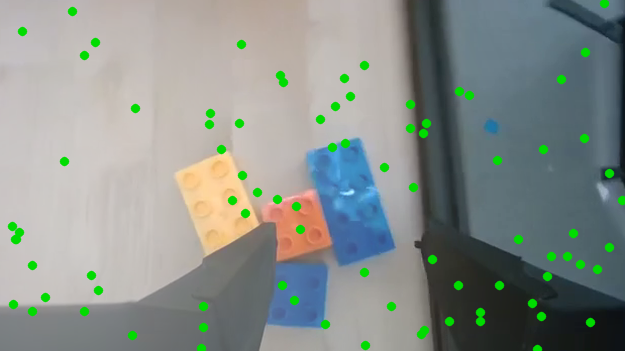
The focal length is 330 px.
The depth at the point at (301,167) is 7.6 in.
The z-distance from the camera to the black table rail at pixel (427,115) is 7.4 in.
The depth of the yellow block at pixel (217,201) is 6.7 in.
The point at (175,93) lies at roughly 7.7 in from the camera.
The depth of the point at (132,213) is 7.4 in.
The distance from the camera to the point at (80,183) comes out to 7.4 in.
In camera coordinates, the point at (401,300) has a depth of 7.3 in.
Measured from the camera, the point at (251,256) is 3.0 in away.
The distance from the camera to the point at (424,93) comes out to 7.5 in.
